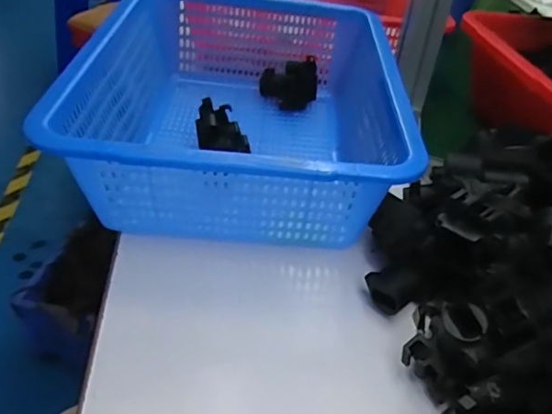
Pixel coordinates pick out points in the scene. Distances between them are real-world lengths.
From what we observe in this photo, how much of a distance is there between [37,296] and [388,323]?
0.97 metres

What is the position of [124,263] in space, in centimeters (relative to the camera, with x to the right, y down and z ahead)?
(-12.7, 4.8, 45.4)

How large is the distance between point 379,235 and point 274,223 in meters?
0.09

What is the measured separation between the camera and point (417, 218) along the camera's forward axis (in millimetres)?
461

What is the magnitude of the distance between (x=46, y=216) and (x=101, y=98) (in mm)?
1235

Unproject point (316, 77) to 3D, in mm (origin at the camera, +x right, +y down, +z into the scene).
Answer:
(53, -169, 681)

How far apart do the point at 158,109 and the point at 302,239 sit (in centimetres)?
30.4

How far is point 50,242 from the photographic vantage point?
1.54 m

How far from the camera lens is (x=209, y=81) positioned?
2.389 ft

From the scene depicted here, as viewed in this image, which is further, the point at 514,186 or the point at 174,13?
the point at 174,13

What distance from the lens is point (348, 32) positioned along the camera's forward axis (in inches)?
26.83

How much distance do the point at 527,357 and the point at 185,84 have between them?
0.56 metres

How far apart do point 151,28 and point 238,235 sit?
333 millimetres

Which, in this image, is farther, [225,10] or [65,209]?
[65,209]

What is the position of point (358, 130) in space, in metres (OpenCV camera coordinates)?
(0.094, -0.086, 0.589)

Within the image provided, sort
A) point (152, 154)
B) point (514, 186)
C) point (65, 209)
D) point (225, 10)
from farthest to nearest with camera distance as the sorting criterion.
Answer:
point (65, 209) → point (225, 10) → point (514, 186) → point (152, 154)

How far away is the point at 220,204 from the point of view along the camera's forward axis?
0.44 metres

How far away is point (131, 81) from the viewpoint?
1.908ft

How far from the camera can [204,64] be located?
0.72 m

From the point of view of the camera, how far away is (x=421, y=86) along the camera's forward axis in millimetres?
626

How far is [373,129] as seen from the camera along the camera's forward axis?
0.56 m

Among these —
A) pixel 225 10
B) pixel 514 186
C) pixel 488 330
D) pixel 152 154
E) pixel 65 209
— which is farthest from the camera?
pixel 65 209

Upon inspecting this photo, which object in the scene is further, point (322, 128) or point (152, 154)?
point (322, 128)
